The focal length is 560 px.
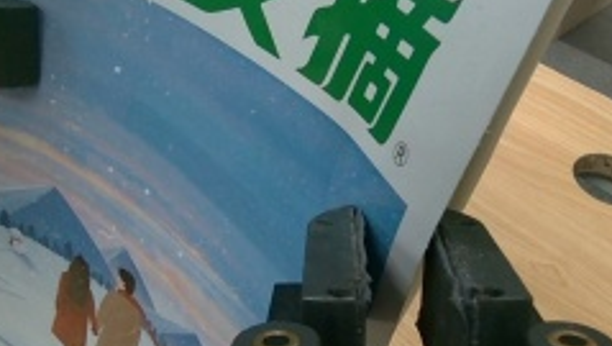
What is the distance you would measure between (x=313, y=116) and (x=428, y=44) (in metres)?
0.025

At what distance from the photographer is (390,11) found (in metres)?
0.088

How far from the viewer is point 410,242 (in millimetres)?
93

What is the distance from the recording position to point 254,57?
0.104 meters

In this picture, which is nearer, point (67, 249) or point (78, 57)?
point (78, 57)

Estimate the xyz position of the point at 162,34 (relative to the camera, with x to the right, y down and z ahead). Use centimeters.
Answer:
(-2.9, -2.8, 11.8)

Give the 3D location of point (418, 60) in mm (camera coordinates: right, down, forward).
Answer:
(18, -17, 87)

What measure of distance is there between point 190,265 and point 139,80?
50 mm

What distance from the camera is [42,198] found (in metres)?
0.175

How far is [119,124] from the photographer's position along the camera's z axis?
0.143 m

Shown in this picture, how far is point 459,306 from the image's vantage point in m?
0.075

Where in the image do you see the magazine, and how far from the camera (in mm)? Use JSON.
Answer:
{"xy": [185, 129], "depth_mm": 127}

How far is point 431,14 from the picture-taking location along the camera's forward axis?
0.084m

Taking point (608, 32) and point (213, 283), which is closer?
point (213, 283)

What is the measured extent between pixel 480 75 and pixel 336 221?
3.3cm

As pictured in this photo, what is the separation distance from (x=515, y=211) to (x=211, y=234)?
23.9cm

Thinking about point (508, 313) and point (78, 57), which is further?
point (78, 57)

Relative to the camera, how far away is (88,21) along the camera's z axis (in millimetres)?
142
